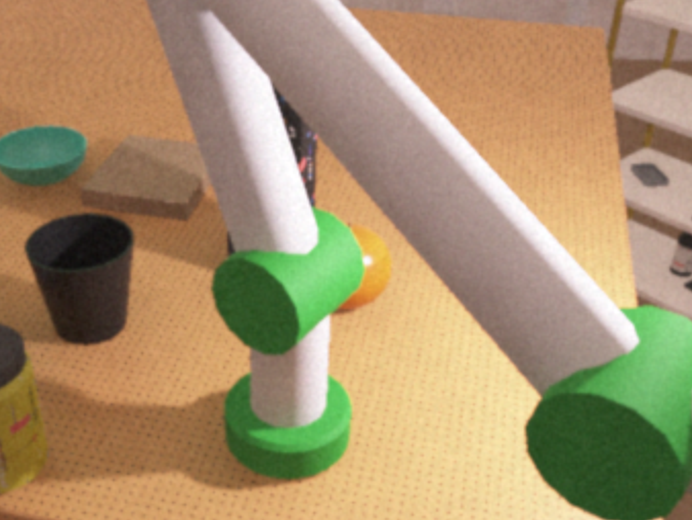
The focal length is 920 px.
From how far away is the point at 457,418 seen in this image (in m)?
0.724

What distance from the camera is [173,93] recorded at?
121.3 centimetres

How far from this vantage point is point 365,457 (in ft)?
2.245

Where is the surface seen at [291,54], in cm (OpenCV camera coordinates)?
(-2.8, -10.6, 47.0)

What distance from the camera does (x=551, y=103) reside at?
1.223 m

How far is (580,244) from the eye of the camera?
0.940 meters

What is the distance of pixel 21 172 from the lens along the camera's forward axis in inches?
37.48

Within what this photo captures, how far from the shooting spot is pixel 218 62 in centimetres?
53.6

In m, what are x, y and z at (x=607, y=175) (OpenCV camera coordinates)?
(0.292, -0.096, 1.064)

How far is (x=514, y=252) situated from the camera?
44.5 centimetres

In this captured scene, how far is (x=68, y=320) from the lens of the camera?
752 mm
